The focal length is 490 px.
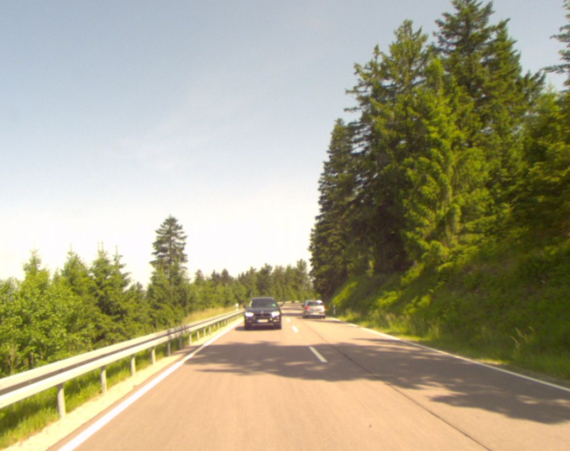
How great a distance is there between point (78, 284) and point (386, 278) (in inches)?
1012

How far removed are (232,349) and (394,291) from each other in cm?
2380

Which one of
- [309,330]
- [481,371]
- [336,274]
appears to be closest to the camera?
[481,371]

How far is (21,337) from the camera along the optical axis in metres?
24.3

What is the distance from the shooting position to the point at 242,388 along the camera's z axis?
906 cm

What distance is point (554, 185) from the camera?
20.6m

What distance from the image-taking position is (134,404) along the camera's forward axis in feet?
26.3

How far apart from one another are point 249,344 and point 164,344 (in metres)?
5.05

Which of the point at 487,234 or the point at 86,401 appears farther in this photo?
the point at 487,234

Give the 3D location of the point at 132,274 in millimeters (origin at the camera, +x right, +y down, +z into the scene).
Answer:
(-14267, 4513, 44409)

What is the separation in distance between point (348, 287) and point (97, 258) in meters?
31.5

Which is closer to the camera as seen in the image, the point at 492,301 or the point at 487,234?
the point at 492,301

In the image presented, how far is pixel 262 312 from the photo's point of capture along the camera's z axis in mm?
26365

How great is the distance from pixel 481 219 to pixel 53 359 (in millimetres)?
24213

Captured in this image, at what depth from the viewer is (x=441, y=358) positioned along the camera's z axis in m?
13.5

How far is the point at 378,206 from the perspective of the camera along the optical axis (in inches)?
1564

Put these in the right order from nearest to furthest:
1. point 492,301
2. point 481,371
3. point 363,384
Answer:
point 363,384, point 481,371, point 492,301

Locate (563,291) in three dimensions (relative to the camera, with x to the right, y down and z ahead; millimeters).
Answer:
(8500, 2131, 15764)

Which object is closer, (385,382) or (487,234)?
(385,382)

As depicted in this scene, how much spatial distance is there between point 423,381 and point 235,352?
6.97 m

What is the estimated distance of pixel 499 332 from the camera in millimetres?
16802

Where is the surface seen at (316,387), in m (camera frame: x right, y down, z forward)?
(0.56, 3.05, 9.02)

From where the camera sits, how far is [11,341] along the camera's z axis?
2432 centimetres
